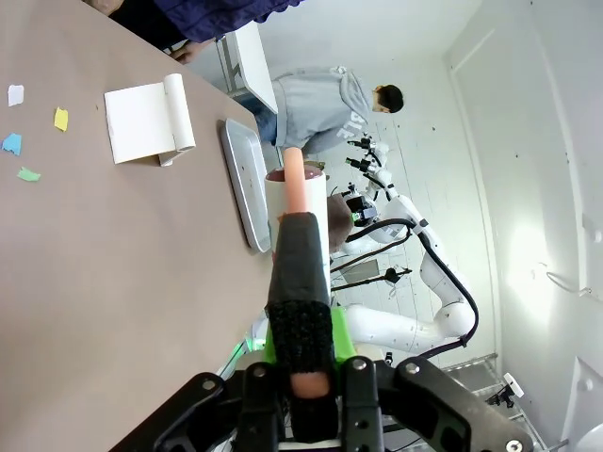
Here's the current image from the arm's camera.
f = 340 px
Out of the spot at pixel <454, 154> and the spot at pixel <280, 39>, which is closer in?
The spot at pixel <280, 39>
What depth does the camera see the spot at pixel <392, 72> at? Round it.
3.6 m
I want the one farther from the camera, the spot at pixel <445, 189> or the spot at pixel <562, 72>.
The spot at pixel <445, 189>
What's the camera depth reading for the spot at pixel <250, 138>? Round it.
1.1 m
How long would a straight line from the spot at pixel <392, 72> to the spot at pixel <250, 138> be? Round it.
3.3 m
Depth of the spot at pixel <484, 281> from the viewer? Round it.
3.8 m
